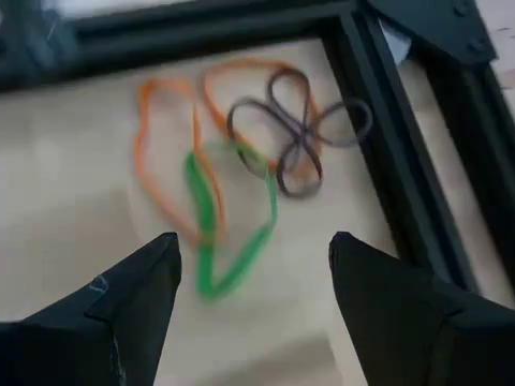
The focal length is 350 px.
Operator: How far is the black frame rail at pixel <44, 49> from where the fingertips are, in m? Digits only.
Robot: 0.114
